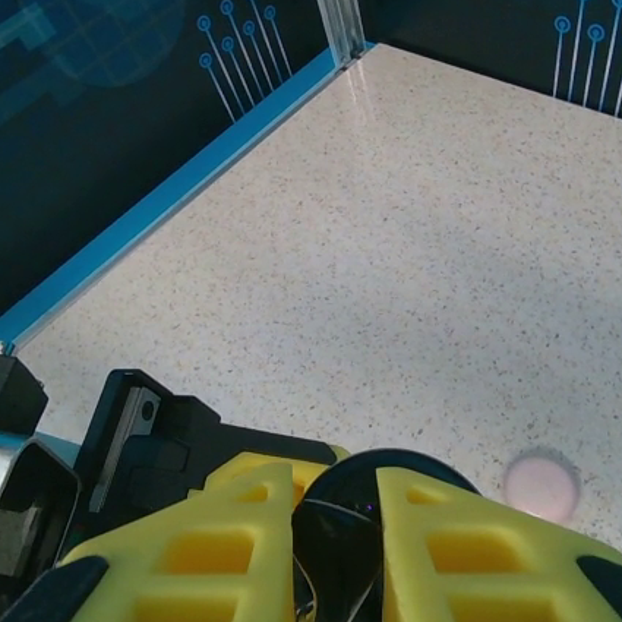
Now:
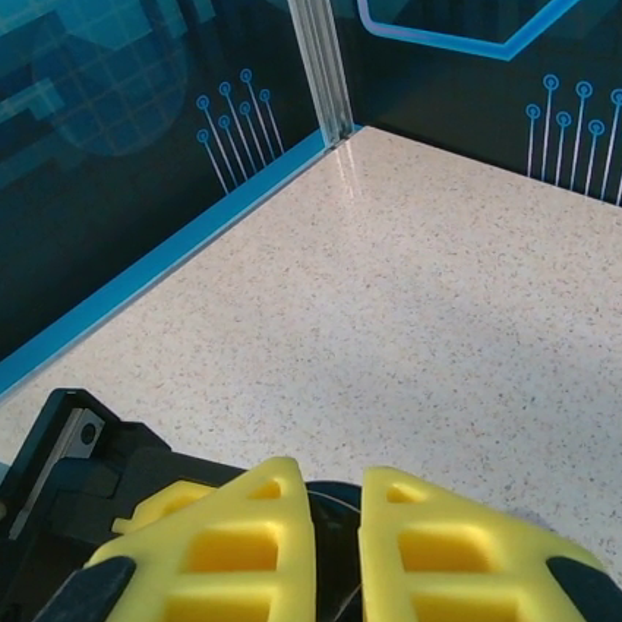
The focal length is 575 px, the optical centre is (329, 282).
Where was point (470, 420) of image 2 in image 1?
[492, 358]
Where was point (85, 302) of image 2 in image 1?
[95, 240]
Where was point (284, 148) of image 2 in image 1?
[292, 70]
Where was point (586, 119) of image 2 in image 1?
[621, 32]
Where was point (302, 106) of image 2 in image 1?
[310, 23]
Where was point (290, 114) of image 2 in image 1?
[297, 33]
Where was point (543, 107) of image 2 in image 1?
[574, 19]
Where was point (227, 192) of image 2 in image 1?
[234, 120]
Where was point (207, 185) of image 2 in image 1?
[212, 113]
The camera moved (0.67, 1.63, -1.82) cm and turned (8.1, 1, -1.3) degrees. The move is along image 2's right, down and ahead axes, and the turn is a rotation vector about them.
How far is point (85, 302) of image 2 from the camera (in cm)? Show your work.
Same point in image 1: (95, 240)
Lens distortion: small
With the camera's turn undone = (95, 240) rotated by (-8.1, -1, 1.3) degrees = (84, 316)
Shift in y = 316 - 302 = 14 px
Pixels from centre = 316 - 282 = 34 px
Depth = (focal length * move down - pixels from centre * move ahead) / shift = (575 * 1.63 - 34 * (-1.82)) / 14 = (937.25 - (-61.88)) / 14 = 999.13 / 14 = 71.4 cm
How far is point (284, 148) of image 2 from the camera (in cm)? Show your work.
Same point in image 1: (292, 70)
Lens distortion: small
With the camera's turn undone = (292, 70) rotated by (-8.1, -1, 1.3) degrees = (287, 157)
Shift in y = 157 - 148 = 9 px, too small to triangulate
Depth by eye ≈ 86.3 cm
